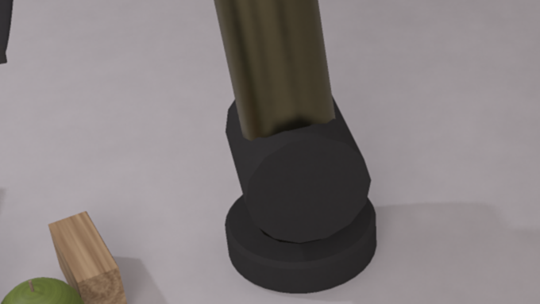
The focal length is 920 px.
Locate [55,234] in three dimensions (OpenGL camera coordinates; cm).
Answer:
(-18.5, -7.1, -78.4)

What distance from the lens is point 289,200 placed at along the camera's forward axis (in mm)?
725

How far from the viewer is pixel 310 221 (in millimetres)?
741

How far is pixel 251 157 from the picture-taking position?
71.9 centimetres

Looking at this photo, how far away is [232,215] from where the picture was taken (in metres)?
0.81

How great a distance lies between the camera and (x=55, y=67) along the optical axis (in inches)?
45.43

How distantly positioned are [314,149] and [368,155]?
239 millimetres

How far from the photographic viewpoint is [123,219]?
2.884 ft

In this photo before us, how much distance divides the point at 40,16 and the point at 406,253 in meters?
0.71

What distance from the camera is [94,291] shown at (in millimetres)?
743

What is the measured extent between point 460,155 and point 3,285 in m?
0.46

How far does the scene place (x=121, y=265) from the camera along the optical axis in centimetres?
82.3

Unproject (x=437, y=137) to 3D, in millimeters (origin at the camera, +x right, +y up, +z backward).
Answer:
(172, 15, -949)

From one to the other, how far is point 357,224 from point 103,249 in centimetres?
21.6

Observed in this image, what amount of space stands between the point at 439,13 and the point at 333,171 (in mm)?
531

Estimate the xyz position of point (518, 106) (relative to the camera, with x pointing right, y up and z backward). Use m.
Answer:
(0.264, 0.048, -0.985)

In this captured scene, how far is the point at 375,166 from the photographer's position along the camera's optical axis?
0.92 meters
